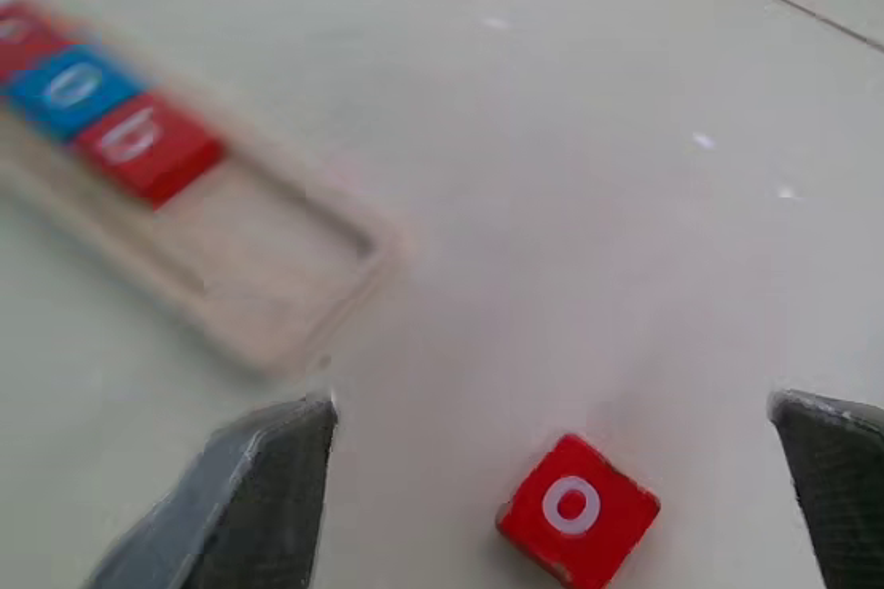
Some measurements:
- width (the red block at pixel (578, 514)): 3 centimetres
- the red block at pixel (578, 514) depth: 16 centimetres
